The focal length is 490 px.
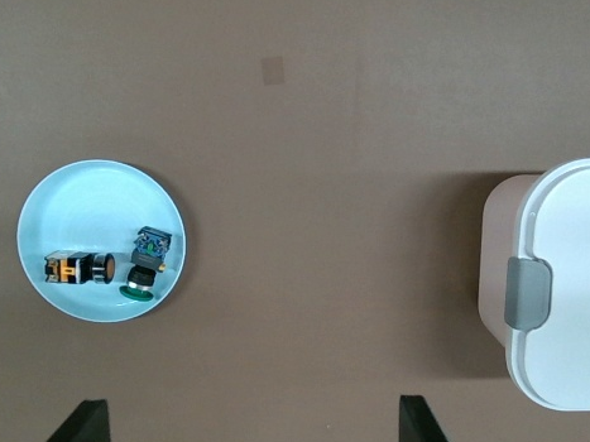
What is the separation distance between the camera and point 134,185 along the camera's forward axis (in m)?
0.543

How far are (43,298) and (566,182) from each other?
1.816 ft

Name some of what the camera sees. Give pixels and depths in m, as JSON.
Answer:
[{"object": "orange switch", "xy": [78, 269], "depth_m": 0.516}, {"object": "green-capped switch", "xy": [144, 268], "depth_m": 0.535}]

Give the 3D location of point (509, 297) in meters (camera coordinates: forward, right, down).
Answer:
(0.435, 0.191, 0.068)

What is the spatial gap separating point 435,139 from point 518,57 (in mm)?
129

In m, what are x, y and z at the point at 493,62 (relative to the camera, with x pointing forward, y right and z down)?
(0.547, 0.222, -0.177)

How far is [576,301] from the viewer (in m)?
0.430

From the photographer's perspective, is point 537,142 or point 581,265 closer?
point 581,265

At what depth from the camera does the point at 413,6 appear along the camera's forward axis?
0.533m

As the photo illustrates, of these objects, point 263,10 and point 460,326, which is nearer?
point 263,10

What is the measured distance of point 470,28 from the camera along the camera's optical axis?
54.0cm

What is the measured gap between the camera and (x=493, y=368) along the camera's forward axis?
602mm

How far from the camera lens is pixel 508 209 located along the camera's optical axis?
46.3 cm

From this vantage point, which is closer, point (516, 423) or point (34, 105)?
point (34, 105)

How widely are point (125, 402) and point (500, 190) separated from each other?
19.47 inches

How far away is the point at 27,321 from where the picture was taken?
1.842ft

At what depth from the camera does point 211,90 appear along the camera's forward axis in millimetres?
534

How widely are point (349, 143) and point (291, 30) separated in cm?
13.7
